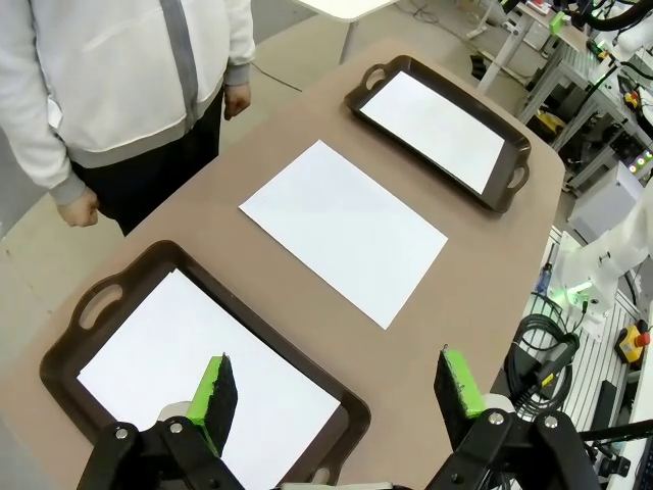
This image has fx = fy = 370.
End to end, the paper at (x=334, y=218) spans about 293 mm.
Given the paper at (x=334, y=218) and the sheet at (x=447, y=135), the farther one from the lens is the sheet.
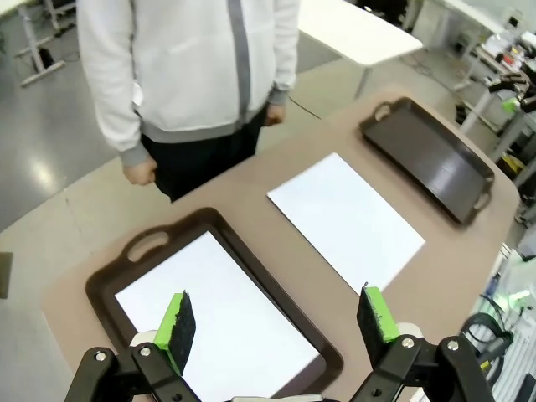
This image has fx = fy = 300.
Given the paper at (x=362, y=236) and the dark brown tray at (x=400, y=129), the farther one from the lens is the dark brown tray.
